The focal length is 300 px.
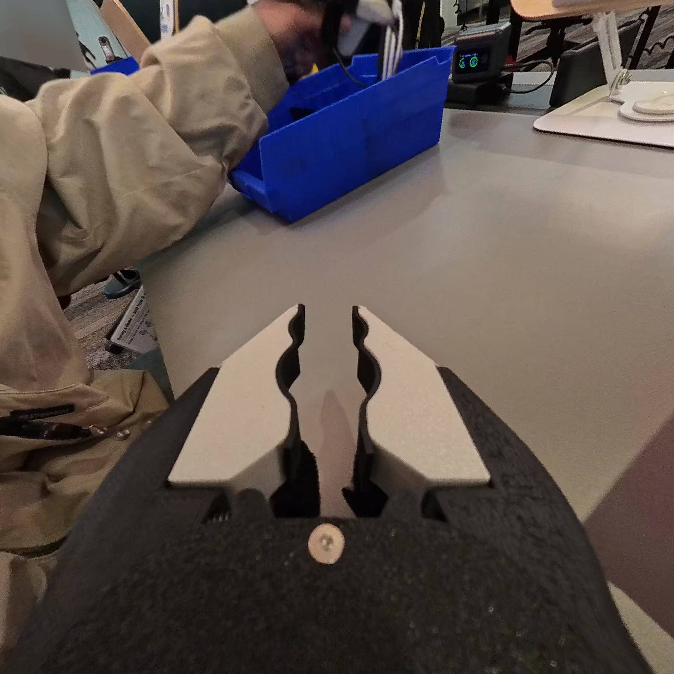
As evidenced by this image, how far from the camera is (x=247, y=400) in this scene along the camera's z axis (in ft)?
0.27

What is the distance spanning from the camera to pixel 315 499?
168mm

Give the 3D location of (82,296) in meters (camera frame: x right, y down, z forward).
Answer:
(-1.646, -0.258, 1.885)

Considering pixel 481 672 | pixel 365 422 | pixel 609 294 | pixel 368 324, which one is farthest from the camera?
pixel 609 294

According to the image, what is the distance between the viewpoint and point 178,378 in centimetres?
25.3

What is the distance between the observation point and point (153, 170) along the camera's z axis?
0.34m

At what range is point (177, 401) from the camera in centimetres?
8.1

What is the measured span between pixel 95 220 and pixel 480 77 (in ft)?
2.00

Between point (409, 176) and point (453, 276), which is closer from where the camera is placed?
point (453, 276)

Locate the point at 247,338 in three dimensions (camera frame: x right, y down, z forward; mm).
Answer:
(-81, 2, 266)

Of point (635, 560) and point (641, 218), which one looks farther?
point (641, 218)

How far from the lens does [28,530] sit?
0.653ft

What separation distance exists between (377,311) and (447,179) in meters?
0.23

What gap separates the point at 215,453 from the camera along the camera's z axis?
0.222ft

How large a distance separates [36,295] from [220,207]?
11.31 inches

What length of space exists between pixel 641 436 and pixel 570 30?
3.72 m

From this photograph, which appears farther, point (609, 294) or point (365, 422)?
point (609, 294)

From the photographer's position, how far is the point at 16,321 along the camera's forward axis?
0.24m

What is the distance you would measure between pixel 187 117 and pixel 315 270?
0.25 metres

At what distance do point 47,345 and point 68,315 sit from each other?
202.4 cm

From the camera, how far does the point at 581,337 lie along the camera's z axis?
0.20 metres

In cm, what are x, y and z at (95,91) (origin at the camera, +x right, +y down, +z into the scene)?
(-25.1, -25.4, 30.5)

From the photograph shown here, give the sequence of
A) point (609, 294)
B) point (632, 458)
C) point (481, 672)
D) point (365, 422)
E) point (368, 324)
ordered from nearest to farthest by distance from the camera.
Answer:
point (481, 672) < point (365, 422) < point (368, 324) < point (632, 458) < point (609, 294)
